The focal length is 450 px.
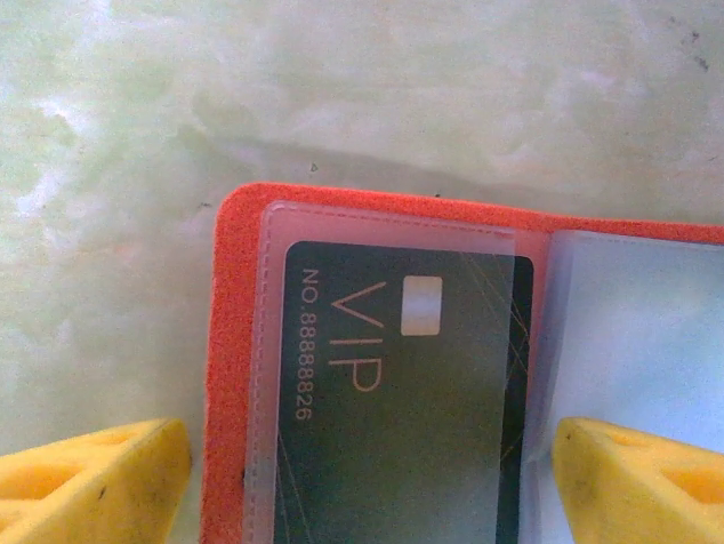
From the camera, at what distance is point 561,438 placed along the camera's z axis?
0.09 meters

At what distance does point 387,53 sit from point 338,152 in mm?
26

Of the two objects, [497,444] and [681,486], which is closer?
[681,486]

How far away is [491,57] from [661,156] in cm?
5.0

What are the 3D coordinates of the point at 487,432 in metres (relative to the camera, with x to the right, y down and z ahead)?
(0.026, 0.033, 0.093)

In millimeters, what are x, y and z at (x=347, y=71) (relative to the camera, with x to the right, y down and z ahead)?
(-3, -45, 100)

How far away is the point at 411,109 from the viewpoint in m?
0.10

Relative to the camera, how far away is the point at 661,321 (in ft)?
0.33

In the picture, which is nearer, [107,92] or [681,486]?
[681,486]

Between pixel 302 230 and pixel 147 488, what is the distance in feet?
0.17

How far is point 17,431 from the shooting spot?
90 millimetres

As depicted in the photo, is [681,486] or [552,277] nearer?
[681,486]

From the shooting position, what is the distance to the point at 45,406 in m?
0.09

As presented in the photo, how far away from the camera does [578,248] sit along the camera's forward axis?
9.6 cm

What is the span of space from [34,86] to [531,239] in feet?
0.35

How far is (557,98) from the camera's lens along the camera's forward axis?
0.351 ft

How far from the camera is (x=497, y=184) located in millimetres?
105

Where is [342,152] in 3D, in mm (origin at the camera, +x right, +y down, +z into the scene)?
(-4, -26, 99)

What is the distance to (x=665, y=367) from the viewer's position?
101mm

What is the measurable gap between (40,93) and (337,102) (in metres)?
0.06

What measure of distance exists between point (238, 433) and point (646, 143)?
0.379 ft
